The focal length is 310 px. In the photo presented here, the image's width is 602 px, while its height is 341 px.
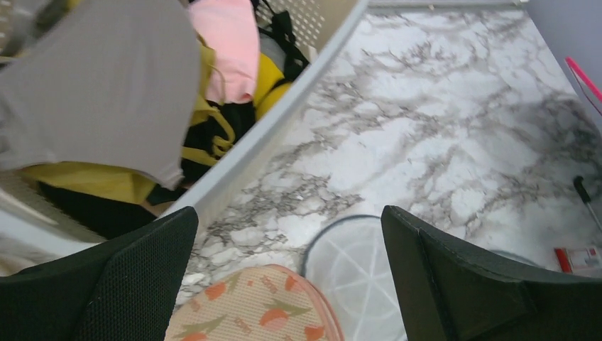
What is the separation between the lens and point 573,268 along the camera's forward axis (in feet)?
1.50

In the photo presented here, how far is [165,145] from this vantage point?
0.20m

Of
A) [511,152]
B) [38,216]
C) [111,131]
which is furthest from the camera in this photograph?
[511,152]

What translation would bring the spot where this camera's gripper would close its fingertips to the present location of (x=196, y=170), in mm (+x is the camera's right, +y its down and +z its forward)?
(-83, -22, 110)

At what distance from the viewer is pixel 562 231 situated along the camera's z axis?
1.629 feet

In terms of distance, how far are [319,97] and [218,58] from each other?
20.9 centimetres

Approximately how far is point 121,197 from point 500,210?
0.51 metres

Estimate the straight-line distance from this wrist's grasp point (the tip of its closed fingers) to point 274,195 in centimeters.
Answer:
24.8

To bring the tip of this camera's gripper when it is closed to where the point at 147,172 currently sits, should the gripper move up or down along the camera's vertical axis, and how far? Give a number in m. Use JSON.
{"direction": "up", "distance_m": 0.020}

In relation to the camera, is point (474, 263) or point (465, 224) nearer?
point (474, 263)

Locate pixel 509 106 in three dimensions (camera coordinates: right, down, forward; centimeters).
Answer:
(38.3, -12.7, 56.7)

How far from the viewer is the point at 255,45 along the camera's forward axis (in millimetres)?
318

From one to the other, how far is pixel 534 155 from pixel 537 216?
4.53 inches

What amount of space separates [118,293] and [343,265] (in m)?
0.33

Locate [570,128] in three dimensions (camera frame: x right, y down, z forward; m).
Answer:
(0.516, -0.089, 0.588)

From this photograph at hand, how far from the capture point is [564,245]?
48.7 cm

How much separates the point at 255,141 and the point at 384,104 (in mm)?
346

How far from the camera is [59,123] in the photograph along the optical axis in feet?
0.68

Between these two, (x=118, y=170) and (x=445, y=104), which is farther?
(x=445, y=104)

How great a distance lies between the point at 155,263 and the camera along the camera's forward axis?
0.11 metres

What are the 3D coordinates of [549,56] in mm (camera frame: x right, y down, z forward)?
(527, -253, 652)

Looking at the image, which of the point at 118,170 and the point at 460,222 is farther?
the point at 460,222

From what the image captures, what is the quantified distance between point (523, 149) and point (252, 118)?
499 millimetres

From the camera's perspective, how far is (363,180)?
0.44m

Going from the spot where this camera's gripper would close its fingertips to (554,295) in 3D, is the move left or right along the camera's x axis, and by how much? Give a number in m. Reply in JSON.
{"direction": "right", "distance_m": 0.047}

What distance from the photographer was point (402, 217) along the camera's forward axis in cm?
12.3

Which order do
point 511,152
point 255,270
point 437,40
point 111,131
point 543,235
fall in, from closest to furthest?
1. point 111,131
2. point 255,270
3. point 543,235
4. point 511,152
5. point 437,40
